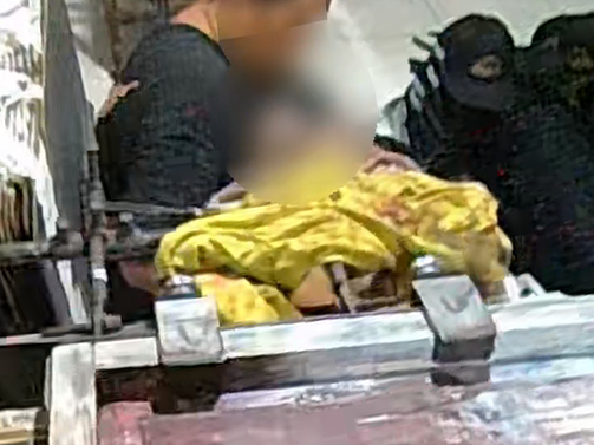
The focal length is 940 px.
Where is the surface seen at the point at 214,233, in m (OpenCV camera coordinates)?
(-0.078, 0.010, 0.891)

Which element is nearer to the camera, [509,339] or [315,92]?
[509,339]

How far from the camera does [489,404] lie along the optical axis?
31.25 inches

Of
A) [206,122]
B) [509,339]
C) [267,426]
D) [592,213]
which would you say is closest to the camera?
[267,426]

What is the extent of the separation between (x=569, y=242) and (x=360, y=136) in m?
0.622

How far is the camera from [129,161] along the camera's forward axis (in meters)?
1.545

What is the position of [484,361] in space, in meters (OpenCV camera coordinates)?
(0.159, 0.118, 0.808)

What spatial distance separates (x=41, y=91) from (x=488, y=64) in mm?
1096

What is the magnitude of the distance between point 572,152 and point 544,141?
0.064 m

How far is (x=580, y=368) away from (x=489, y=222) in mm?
196

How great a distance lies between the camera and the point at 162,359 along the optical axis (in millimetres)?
767

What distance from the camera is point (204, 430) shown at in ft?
2.483

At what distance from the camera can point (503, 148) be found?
2.127m

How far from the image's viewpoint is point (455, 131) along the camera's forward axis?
85.00 inches

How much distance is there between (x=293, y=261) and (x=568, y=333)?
257mm

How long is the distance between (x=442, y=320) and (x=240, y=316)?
0.611ft

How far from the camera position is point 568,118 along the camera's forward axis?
6.826ft

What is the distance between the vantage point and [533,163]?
210.0cm

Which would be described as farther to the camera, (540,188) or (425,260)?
(540,188)

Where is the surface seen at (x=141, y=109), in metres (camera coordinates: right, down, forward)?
(-0.260, -0.189, 1.560)

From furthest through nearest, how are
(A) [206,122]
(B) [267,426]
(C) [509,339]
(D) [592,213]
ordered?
(D) [592,213], (A) [206,122], (C) [509,339], (B) [267,426]

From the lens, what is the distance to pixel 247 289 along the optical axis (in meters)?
0.886

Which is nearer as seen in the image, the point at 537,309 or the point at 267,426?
the point at 267,426
